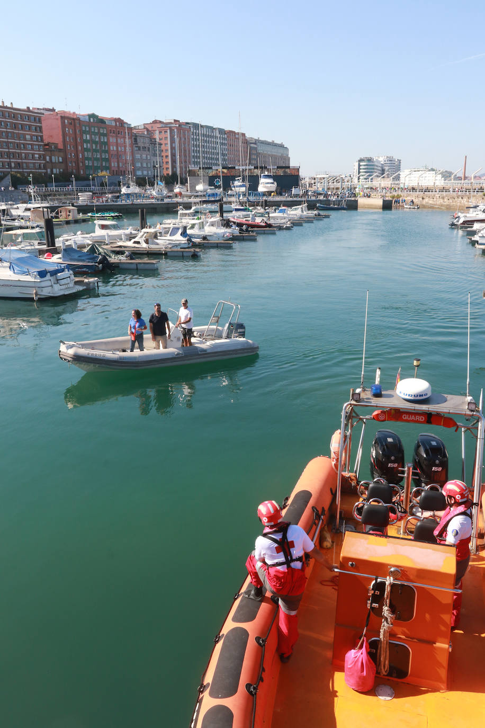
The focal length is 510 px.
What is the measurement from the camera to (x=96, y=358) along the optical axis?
13992 mm

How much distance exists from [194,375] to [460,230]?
56.1m

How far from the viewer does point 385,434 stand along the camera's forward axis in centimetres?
725

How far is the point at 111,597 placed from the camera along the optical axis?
6.64 meters

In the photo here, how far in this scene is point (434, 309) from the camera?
2258 cm

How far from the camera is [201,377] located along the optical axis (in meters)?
15.0

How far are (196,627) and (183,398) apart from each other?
7.80 m

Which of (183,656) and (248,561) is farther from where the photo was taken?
(183,656)

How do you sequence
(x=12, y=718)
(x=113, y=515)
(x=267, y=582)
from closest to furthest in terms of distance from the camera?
(x=267, y=582) < (x=12, y=718) < (x=113, y=515)

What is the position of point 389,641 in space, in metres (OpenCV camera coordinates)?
(1.22, 2.29, 4.24)

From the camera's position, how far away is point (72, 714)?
5152 millimetres

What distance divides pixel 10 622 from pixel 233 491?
3.91 meters

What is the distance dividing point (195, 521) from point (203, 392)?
5969 mm

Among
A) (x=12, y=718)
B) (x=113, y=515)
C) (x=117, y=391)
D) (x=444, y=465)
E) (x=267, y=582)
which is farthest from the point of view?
(x=117, y=391)

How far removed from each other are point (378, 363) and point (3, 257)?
20948 millimetres

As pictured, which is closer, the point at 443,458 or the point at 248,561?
the point at 248,561

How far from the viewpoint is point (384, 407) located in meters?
5.30

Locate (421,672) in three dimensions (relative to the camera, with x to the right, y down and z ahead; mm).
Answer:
(1472, 2540, 4230)

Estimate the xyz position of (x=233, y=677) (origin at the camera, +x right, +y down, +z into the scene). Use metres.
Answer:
(-0.07, 2.44, 3.99)

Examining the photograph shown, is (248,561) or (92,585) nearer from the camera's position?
(248,561)

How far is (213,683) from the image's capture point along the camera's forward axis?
3.99m

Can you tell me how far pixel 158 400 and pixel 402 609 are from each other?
993 cm

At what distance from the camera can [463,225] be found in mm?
60844
